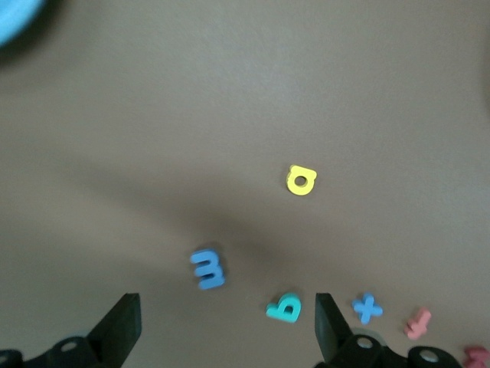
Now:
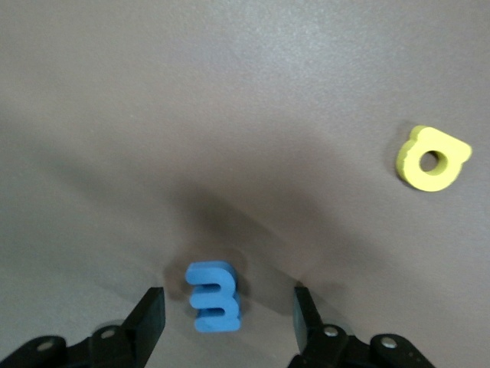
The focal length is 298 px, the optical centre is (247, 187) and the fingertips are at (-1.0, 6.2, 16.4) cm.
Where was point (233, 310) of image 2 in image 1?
[219, 273]
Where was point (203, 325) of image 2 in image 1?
[202, 285]
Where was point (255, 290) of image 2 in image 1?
[230, 261]
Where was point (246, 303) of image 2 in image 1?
[226, 268]
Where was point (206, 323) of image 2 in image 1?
[204, 284]
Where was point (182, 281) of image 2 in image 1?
[189, 263]
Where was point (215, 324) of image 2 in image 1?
[209, 283]
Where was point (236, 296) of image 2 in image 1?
[219, 265]
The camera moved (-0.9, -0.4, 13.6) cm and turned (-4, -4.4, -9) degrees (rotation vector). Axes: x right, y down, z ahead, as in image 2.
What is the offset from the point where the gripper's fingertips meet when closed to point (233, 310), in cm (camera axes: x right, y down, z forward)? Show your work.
Match in image 1: (219, 273)
Lens distortion: small
With the camera's turn undone = (219, 273) rotated by (4, 4.4, 9) degrees = (231, 247)
Disparity in y = 247 - 310 = -63 px
Pixels from centre = 247 - 187 = 60 px
Depth = (focal length * move down - pixels from centre * move ahead) / disparity = (298 * (-0.4) - 60 * 13.6) / (-63) = (-119.2 - 816) / (-63) = -935.2 / (-63) = 14.8 cm
Right of the camera = (x - centre x) * depth / focal length = (233 - 247) * 14.8 / 298 = -0.7 cm
Down from the camera = (y - centre y) * depth / focal length = (310 - 187) * 14.8 / 298 = 6.1 cm
Offset = (right, down, depth) - fingertips = (-0.7, 6.1, 14.8) - (-1.0, 6.2, 16.4) = (0.3, -0.1, -1.6) cm
Between the fingers? yes
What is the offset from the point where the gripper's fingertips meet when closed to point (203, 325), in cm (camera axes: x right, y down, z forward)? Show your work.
Match in image 1: (202, 285)
Lens distortion: small
With the camera's turn undone = (202, 285) rotated by (4, 4.4, 9) degrees = (213, 255)
Disparity in y = 255 - 325 = -70 px
Pixels from centre = 255 - 187 = 68 px
Depth = (focal length * move down - pixels from centre * move ahead) / disparity = (298 * (-0.4) - 68 * 13.6) / (-70) = (-119.2 - 924.8) / (-70) = -1044 / (-70) = 14.9 cm
Right of the camera = (x - centre x) * depth / focal length = (203 - 247) * 14.9 / 298 = -2.2 cm
Down from the camera = (y - centre y) * depth / focal length = (325 - 187) * 14.9 / 298 = 6.9 cm
Offset = (right, down, depth) - fingertips = (-2.2, 6.9, 14.9) - (-1.0, 6.2, 16.4) = (-1.2, 0.7, -1.5) cm
Between the fingers? yes
